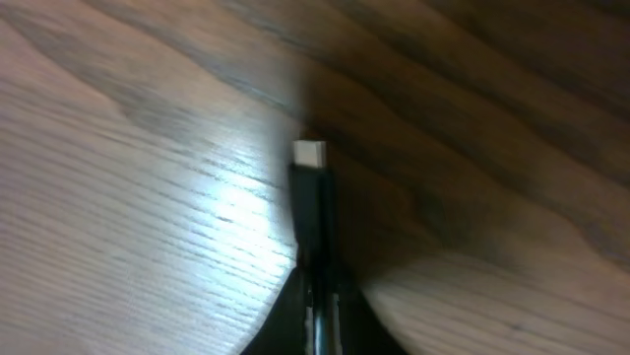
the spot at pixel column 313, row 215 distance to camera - 85 millimetres
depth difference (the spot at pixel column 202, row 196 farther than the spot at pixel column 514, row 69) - 21 millimetres
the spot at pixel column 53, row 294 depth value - 110 millimetres
